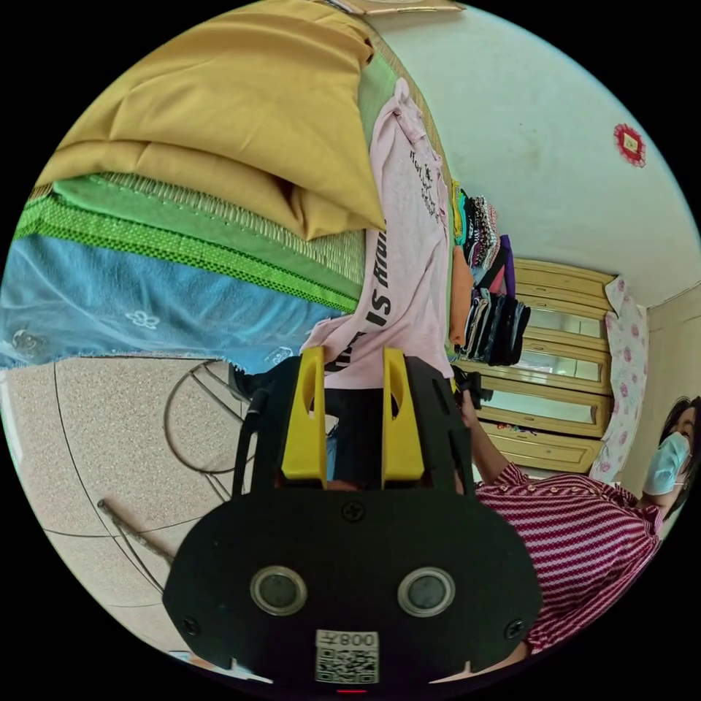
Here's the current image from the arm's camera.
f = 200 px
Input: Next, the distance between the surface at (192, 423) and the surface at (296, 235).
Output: roughly 636 mm
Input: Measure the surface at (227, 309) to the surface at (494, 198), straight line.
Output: It comes to 1333 mm.
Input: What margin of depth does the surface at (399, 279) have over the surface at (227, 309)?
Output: It's 117 mm deeper.
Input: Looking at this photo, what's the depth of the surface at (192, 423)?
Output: It's roughly 474 mm from the lens.
